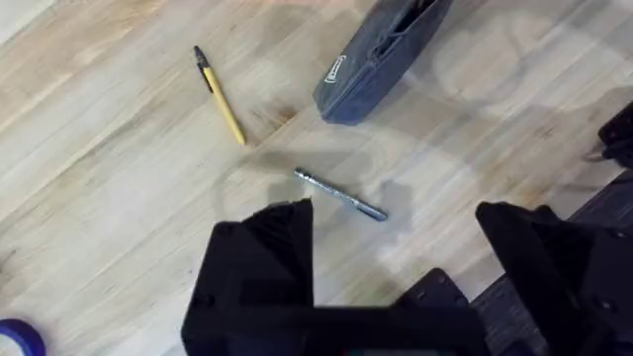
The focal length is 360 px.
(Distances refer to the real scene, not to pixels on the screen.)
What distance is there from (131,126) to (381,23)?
34.9 centimetres

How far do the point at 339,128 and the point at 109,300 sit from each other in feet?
1.28

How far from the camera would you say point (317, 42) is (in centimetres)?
49.8

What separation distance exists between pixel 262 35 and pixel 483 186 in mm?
373

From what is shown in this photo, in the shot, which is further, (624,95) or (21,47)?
(624,95)

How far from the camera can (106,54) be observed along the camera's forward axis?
0.48 meters

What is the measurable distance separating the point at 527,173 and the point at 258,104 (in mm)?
391

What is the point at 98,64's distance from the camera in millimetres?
484

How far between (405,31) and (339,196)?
219 millimetres

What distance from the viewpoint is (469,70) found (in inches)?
19.99

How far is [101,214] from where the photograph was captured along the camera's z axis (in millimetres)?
484

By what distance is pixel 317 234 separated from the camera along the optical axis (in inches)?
19.59

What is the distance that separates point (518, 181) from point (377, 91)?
0.25 metres

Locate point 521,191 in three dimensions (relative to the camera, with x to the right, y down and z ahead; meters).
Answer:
(0.295, 0.014, 0.511)

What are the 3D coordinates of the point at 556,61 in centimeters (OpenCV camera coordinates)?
(34.6, -17.1, 51.4)

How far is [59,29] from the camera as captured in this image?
0.48 m

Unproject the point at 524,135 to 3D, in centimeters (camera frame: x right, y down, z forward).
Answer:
(30.0, -6.5, 51.2)

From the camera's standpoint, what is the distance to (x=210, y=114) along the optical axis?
0.49 metres

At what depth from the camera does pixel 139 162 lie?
48.7cm
